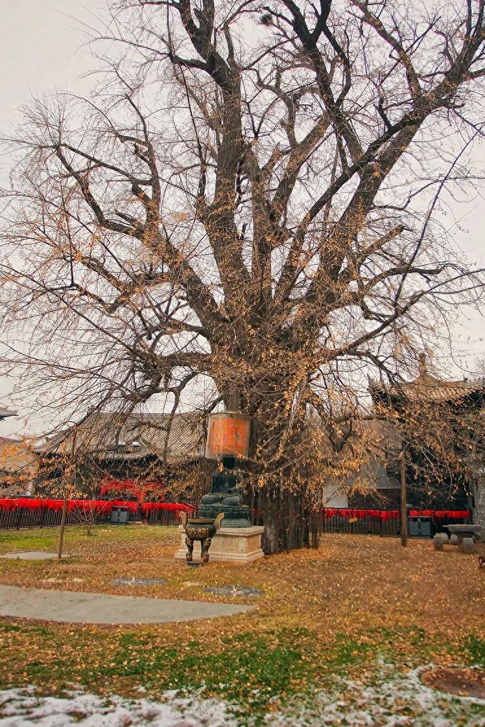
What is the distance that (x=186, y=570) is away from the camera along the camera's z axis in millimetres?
9892

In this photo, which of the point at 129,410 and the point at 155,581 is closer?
the point at 155,581

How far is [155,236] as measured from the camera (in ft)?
32.4

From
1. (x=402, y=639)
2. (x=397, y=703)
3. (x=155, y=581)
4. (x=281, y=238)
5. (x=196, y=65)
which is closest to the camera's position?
(x=397, y=703)

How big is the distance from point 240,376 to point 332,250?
278cm

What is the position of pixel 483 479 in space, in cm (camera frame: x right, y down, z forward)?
(728, 346, 1607)

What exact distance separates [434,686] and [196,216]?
335 inches

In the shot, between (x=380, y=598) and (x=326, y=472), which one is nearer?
(x=380, y=598)

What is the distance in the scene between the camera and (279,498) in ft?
42.4

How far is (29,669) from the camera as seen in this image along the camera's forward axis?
4.37m

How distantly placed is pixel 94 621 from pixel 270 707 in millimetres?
2903

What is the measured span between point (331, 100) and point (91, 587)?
10290mm

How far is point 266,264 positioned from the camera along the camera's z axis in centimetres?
1059

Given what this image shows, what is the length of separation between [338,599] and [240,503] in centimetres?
411

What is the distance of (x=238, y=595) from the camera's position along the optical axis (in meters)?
7.71

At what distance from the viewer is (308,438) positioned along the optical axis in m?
9.91

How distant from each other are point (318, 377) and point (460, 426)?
8.82 ft

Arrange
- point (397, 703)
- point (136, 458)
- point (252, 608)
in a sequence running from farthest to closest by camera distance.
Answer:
point (136, 458)
point (252, 608)
point (397, 703)

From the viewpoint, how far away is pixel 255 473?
1205 cm

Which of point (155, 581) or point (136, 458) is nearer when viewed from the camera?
point (155, 581)

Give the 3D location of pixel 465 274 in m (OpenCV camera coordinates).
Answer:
(3.65, -1.46, 8.43)

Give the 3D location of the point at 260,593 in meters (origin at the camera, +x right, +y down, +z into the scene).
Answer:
(0.27, 3.23, 7.87)

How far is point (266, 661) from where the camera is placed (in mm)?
4662
